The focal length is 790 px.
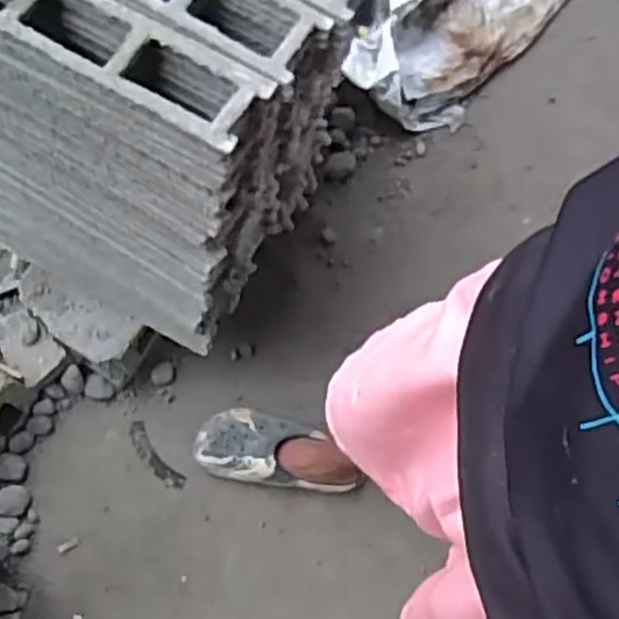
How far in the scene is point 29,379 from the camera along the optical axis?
1242 millimetres

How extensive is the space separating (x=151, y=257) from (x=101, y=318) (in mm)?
279

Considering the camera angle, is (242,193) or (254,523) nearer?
(242,193)

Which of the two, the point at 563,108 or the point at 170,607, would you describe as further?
the point at 563,108

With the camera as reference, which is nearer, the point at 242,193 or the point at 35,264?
the point at 242,193

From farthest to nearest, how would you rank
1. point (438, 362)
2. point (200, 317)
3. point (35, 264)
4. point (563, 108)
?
1. point (563, 108)
2. point (35, 264)
3. point (200, 317)
4. point (438, 362)

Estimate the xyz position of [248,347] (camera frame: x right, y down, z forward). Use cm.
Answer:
(-10.4, 6.5, 133.0)

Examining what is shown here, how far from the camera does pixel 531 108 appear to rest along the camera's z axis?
1555 mm

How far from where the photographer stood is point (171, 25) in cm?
79.2

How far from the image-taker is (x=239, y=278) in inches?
45.02

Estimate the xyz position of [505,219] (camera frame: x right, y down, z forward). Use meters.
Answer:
(0.344, -0.155, 1.447)

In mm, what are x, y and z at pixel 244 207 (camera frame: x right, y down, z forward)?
(-77, -118, 952)

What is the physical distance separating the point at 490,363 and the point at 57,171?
0.653 metres

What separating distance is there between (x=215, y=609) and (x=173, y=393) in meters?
0.356

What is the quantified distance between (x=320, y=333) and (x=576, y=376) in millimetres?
1056

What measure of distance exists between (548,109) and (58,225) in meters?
0.975

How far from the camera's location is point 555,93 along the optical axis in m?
1.575

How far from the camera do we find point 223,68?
78.0cm

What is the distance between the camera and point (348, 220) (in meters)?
1.415

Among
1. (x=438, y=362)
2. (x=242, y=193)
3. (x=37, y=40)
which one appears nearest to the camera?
(x=438, y=362)

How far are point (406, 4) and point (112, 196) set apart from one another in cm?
79.0

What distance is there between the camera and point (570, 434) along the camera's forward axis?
0.320m

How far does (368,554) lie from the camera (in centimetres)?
125.4
